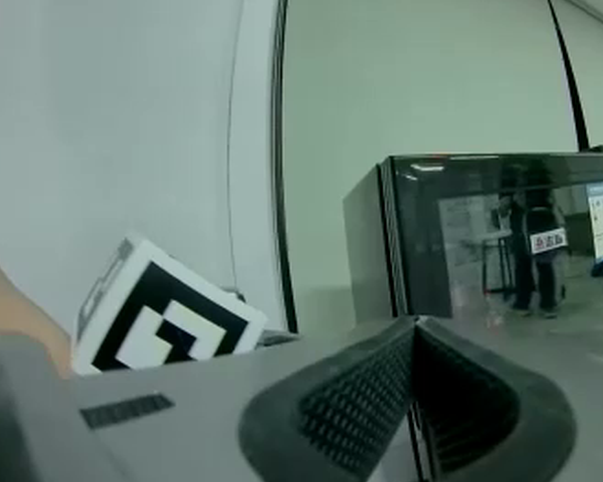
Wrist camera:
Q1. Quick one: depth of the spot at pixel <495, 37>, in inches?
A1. Depth: 36.4 in.

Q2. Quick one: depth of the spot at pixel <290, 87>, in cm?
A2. Roughly 91.4 cm.

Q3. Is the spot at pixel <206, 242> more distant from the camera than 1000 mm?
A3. no

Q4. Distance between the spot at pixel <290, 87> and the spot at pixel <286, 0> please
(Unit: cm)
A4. My estimate is 39.3 cm.

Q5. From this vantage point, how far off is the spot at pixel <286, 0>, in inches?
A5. Depth: 34.8 in.

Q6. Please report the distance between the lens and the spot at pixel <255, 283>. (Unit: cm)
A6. 76.7 cm from the camera.

